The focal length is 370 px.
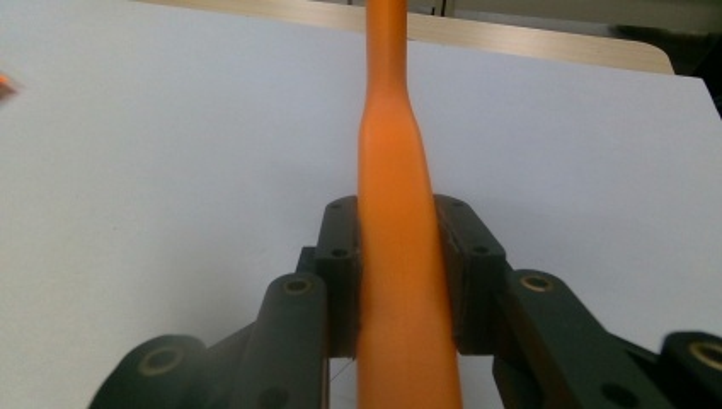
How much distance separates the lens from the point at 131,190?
224mm

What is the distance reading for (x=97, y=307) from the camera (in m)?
0.175

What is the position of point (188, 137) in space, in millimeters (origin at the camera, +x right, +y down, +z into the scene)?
(-119, -46, 255)

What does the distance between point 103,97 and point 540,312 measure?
13.38 inches

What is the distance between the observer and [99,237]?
201 millimetres

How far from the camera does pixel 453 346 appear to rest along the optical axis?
0.078 m

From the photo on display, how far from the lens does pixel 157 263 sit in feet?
0.623

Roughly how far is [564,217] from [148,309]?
0.220m

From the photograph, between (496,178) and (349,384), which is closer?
(349,384)

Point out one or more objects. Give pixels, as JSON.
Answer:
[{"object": "orange handle", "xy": [392, 171]}]

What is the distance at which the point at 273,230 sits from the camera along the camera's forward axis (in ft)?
0.662

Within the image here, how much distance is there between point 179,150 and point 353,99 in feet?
0.418

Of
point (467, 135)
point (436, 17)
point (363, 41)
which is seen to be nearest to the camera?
point (467, 135)

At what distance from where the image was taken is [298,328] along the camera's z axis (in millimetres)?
60

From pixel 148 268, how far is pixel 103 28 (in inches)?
12.23

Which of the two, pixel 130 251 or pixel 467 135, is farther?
pixel 467 135

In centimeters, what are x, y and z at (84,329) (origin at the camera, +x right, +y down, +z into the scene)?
(-12.6, 5.8, 16.8)

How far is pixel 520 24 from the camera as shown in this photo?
127.7 centimetres
